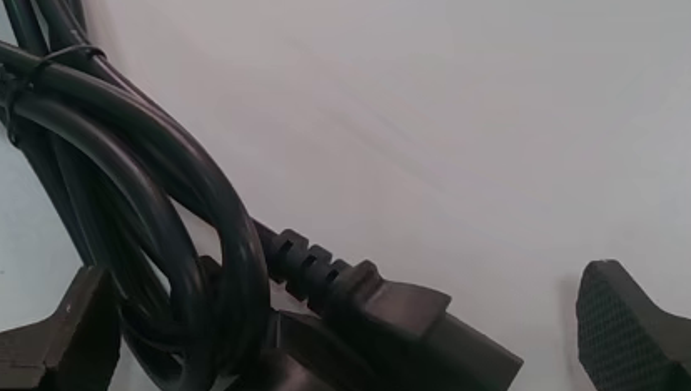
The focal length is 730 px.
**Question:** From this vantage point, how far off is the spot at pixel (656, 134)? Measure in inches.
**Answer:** 6.9

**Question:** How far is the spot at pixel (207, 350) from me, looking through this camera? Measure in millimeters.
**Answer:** 141

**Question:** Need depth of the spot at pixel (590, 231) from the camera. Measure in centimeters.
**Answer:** 16.7

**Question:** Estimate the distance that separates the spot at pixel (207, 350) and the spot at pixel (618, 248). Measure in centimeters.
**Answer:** 9.3

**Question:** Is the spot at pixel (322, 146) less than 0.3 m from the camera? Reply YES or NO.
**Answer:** YES

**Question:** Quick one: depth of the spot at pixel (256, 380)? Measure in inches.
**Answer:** 5.5

